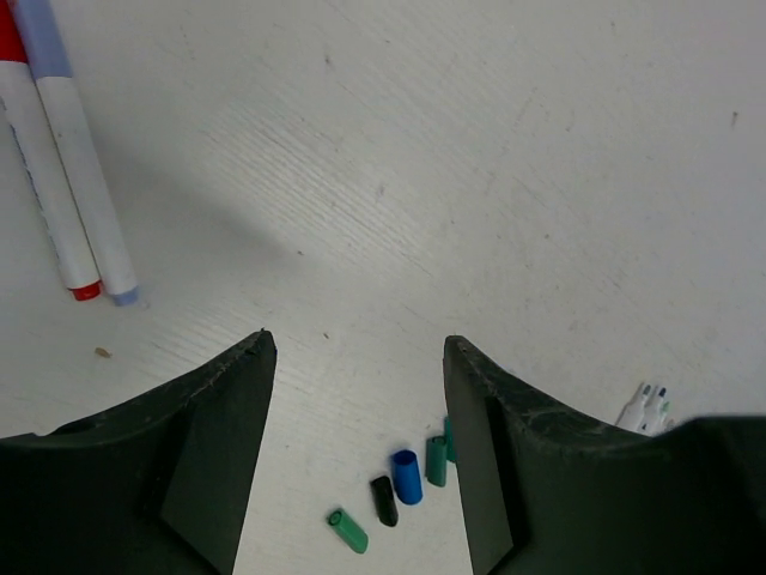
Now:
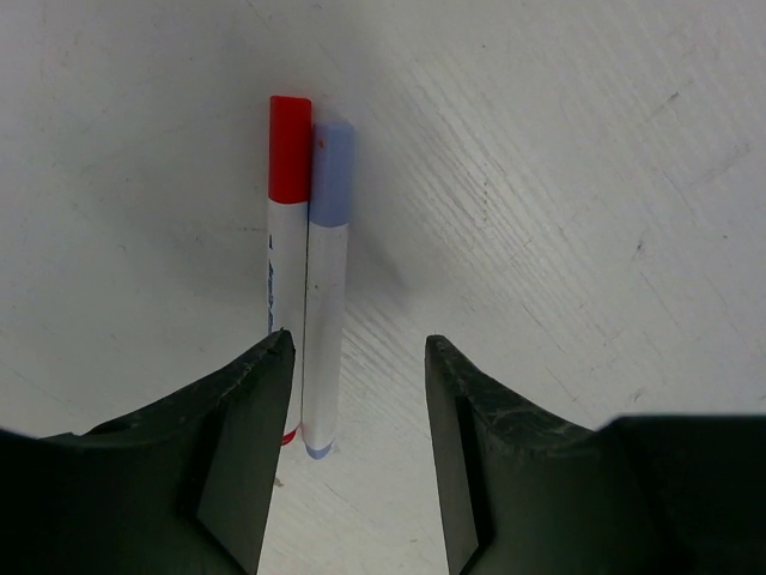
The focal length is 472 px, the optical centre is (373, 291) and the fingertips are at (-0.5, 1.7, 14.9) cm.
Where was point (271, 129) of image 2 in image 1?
out of view
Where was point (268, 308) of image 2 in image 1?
[25, 169]
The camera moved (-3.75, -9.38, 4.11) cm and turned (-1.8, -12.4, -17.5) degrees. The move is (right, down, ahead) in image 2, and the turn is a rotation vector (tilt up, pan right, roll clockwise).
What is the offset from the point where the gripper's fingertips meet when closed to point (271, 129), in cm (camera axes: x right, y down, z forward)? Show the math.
In image 1: out of view, so can't triangulate
Depth by eye ~ 14.0 cm
Right of the camera = (x - centre x) * depth / focal length = (271 - 373) * 14.0 / 472 = -3.0 cm
Down from the camera = (y - centre y) * depth / focal length = (129 - 291) * 14.0 / 472 = -4.8 cm
Offset = (right, down, depth) - fingertips = (-3.0, -4.8, 14.0) - (-0.5, 1.7, 14.9) = (-2.5, -6.5, -0.9) cm
Between the fingers? no
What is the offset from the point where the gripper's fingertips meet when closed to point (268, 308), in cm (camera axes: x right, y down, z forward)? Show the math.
In image 1: (25, 169)
Lens distortion: small
Corrected for the turn = (25, 169) rotated by (1.8, 12.4, 17.5) degrees = (206, 93)
Parallax in y = 93 - 308 = -215 px
Pixels from centre = 93 - 291 = -198 px
Depth = (focal length * move down - pixels from centre * move ahead) / parallax = (472 * (-9.38) - (-198) * 4.11) / (-215) = (-4427.36 - (-813.78)) / (-215) = -3613.58 / (-215) = 16.8 cm
Right of the camera = (x - centre x) * depth / focal length = (268 - 373) * 16.8 / 472 = -3.7 cm
Down from the camera = (y - centre y) * depth / focal length = (308 - 291) * 16.8 / 472 = 0.6 cm
Offset = (right, down, depth) - fingertips = (-3.7, 0.6, 16.8) - (-0.5, 1.7, 14.9) = (-3.2, -1.1, 1.9) cm
Between the fingers? no
